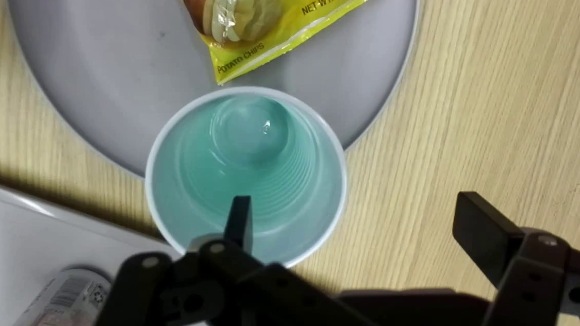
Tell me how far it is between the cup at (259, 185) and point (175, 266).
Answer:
5.8 inches.
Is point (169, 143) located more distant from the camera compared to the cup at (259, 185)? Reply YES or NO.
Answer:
NO.
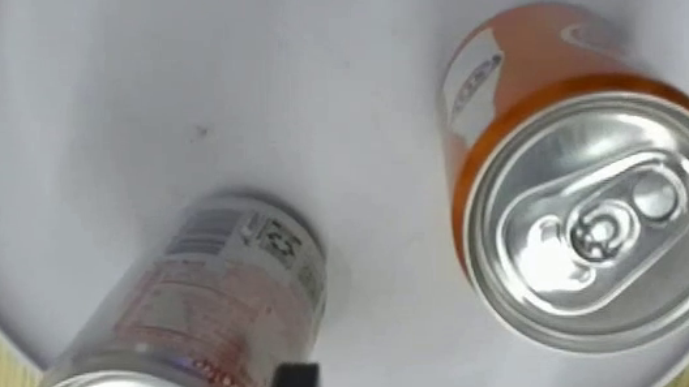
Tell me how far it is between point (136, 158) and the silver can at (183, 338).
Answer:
3.8 inches.
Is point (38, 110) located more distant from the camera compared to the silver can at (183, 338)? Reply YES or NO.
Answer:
YES.
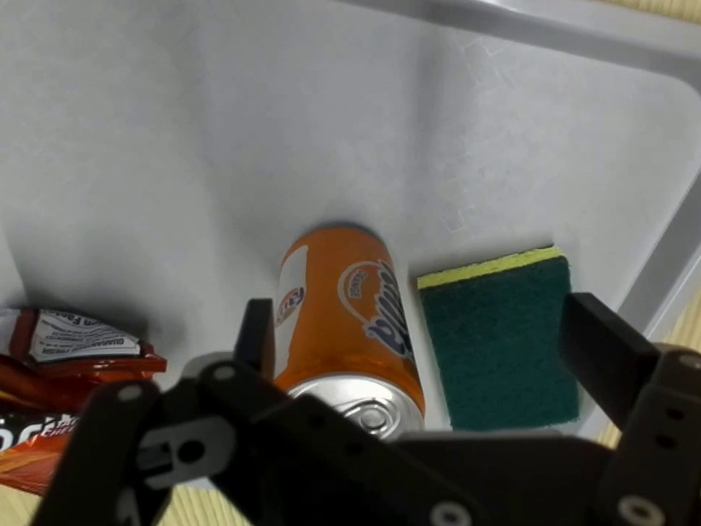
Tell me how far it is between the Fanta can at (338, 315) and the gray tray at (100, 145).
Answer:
5.1 inches.
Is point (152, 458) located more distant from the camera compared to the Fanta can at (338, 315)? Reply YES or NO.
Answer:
NO.
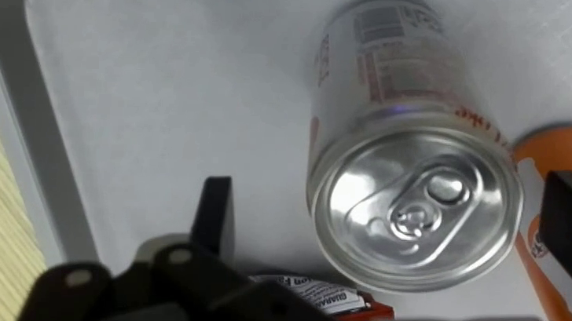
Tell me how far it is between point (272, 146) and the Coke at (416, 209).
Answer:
4.5 inches.
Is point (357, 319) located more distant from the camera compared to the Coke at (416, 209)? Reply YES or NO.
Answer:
YES.
